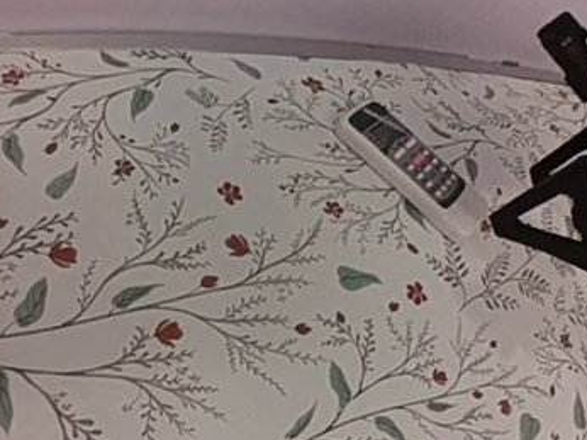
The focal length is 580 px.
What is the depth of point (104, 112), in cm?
37.5
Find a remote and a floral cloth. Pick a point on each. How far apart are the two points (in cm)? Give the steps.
Remote: pixel (370, 131), depth ≈ 43.3 cm
Floral cloth: pixel (109, 284), depth ≈ 31.1 cm
Difference across the image ≈ 19.5 cm
Depth difference = 43.3 − 31.1 = 12.2 cm
Distance = √(difference across the image² + depth difference²) = √(19.5² + 12.2²) = 23.0 cm
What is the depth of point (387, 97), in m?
0.495
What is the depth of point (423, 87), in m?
0.524
